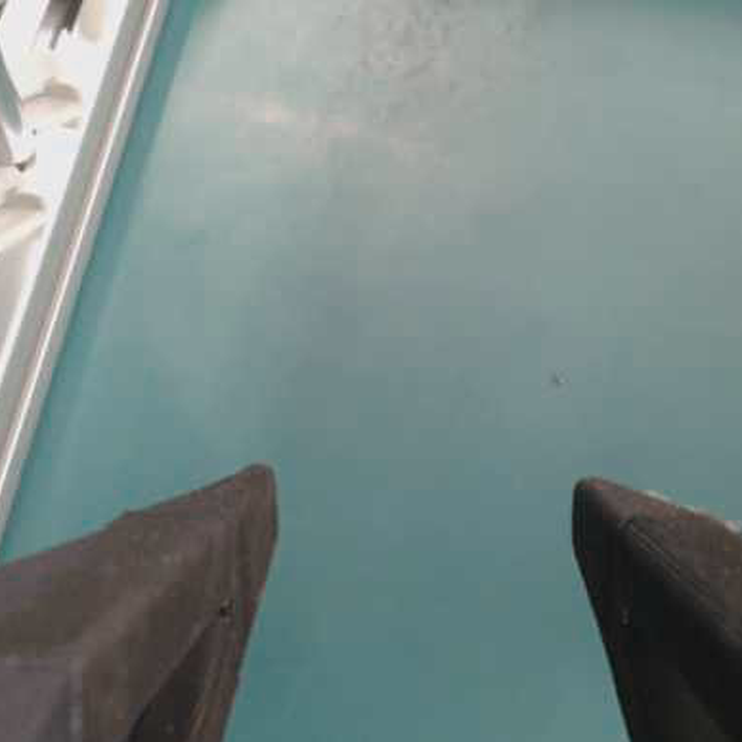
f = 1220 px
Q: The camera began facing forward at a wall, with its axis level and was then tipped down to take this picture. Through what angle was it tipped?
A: 61 degrees.
